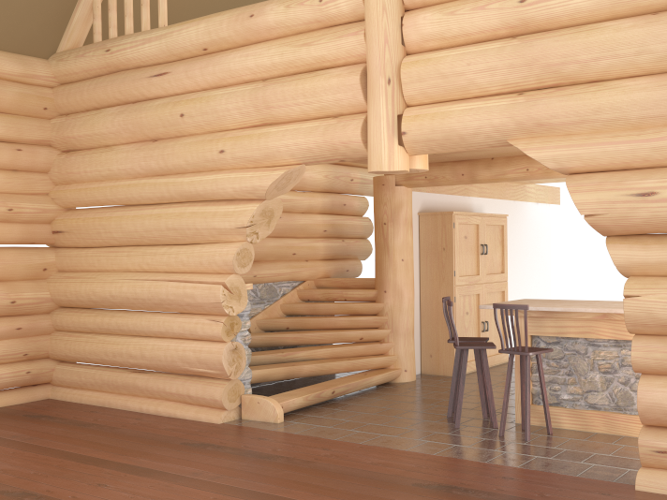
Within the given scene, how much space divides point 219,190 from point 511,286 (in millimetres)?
7479

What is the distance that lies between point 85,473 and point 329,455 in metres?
2.12

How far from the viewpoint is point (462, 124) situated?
7.24 meters

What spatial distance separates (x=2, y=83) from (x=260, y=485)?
253 inches

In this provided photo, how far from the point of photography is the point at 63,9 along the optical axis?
1058cm

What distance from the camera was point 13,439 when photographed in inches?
333

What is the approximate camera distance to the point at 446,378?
11.8 m

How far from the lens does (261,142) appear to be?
8640 mm

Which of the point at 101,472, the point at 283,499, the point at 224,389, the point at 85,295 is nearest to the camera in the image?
the point at 283,499

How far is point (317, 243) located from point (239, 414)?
12.2 feet

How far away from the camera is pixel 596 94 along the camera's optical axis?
655cm

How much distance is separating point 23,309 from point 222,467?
460cm

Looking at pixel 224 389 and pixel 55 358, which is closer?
pixel 224 389

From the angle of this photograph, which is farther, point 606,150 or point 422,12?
point 422,12

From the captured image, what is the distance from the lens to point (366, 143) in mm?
7945

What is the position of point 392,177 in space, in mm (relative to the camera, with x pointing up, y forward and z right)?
(1012, 11606, 832)

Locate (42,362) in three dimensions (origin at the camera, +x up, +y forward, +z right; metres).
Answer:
(-1.46, 10.81, -3.77)

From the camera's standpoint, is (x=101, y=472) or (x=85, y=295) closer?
(x=101, y=472)

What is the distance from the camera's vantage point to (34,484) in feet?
22.2

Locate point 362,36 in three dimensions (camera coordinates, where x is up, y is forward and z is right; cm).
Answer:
(202, 794, 27)

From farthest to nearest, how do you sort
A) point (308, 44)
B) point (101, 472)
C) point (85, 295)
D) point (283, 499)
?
point (85, 295) > point (308, 44) > point (101, 472) > point (283, 499)

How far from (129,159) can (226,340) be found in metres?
2.54

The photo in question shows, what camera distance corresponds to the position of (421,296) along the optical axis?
1235cm
